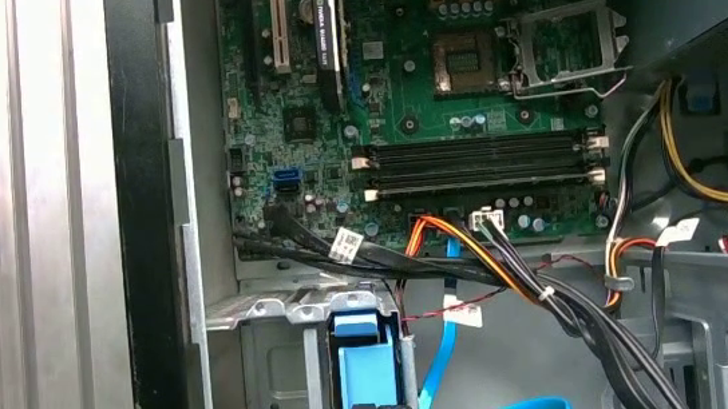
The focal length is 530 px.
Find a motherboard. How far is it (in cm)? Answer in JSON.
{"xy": [420, 51], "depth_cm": 35.0}
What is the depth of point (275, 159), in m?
0.353
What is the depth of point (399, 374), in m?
0.217
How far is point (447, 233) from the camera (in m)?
0.311
